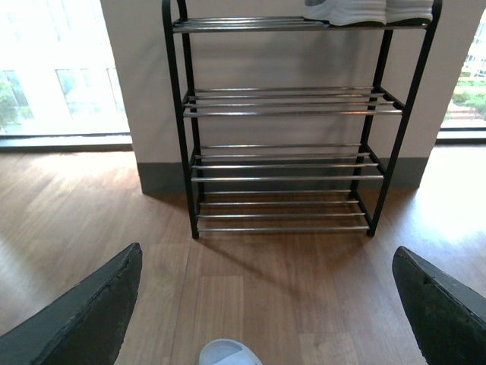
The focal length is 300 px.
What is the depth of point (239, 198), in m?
1.020
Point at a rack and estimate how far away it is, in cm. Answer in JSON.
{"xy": [307, 201], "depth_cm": 99.2}
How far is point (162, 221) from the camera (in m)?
0.905
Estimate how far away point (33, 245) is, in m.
0.829
